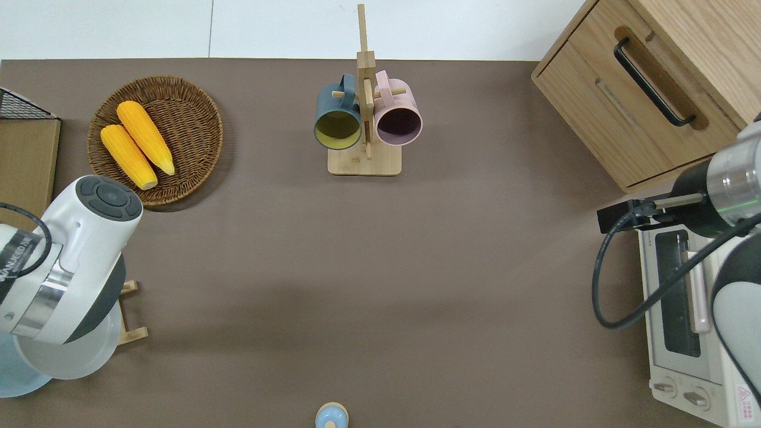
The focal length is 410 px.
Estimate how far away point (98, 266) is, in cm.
43.5
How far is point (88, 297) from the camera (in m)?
0.42
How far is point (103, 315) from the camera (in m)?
0.44
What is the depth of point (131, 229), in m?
0.47
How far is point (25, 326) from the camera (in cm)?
39.8
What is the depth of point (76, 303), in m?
0.41
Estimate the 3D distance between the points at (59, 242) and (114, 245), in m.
0.06
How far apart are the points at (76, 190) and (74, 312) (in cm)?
12.8
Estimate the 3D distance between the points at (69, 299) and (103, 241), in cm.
6.6
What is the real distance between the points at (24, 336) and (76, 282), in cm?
6.9
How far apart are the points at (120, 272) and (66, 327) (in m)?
0.08
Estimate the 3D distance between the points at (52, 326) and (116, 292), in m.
0.06
